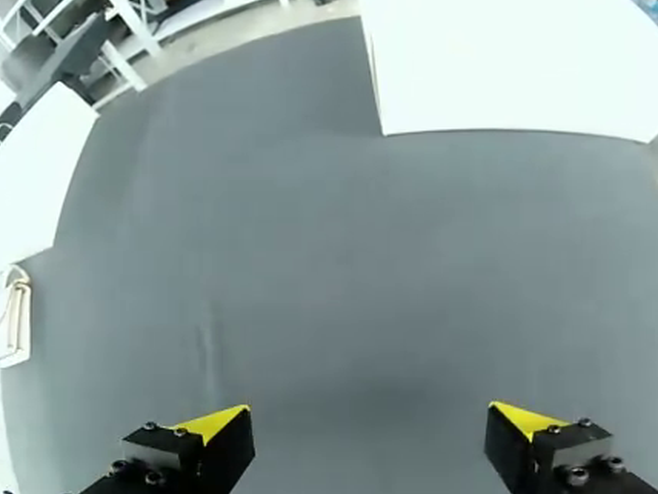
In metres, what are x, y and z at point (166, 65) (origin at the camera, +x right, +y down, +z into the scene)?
(-1.250, -1.395, 1.965)

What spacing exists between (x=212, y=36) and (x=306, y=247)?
8.055 feet

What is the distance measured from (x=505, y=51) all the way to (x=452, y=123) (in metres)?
0.110

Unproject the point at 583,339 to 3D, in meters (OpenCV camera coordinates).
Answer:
(0.226, 0.077, 0.217)

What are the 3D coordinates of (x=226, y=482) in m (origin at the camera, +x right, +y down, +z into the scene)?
(-0.036, 0.075, 0.082)

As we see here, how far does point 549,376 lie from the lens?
21.4 centimetres

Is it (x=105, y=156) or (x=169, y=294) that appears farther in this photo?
(x=105, y=156)

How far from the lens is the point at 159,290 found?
33.6 centimetres

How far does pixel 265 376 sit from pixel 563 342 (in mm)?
271

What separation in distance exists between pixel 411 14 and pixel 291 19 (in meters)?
2.123

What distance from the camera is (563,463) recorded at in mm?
50

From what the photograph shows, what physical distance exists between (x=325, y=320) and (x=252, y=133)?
25.2 centimetres

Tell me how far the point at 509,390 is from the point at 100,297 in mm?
485

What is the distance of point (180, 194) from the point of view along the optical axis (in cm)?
37.9

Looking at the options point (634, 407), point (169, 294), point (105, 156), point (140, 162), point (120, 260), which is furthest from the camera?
point (105, 156)

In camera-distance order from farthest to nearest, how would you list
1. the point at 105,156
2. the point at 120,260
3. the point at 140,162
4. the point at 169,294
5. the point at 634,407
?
the point at 105,156 > the point at 140,162 > the point at 120,260 > the point at 169,294 > the point at 634,407

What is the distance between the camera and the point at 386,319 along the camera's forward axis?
0.267 meters

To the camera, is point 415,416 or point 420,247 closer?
point 415,416

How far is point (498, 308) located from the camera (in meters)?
0.248

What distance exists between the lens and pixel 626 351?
0.650 feet

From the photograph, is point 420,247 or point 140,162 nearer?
point 420,247

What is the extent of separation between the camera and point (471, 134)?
0.318 m

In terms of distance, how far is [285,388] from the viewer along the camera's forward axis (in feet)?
0.868
